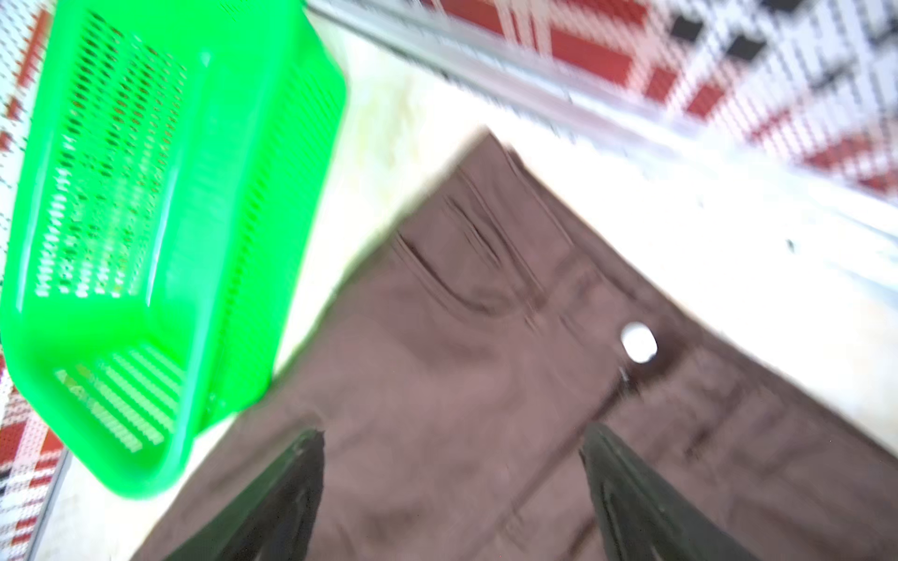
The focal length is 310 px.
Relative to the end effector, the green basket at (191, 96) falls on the left.
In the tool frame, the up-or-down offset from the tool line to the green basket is 9.9 cm up.
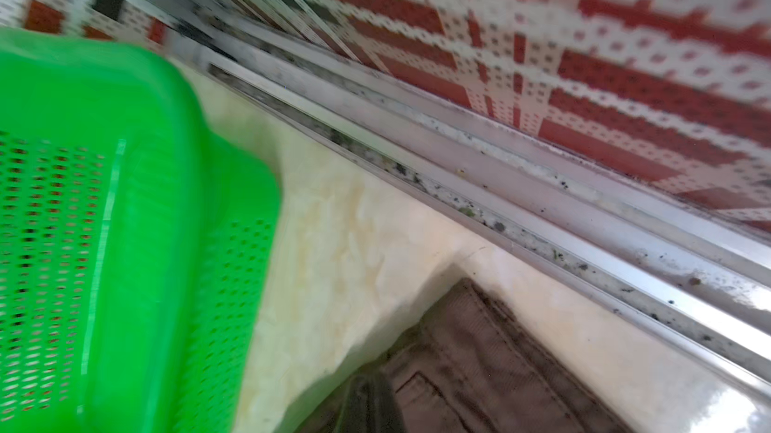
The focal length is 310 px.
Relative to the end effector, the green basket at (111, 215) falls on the left.
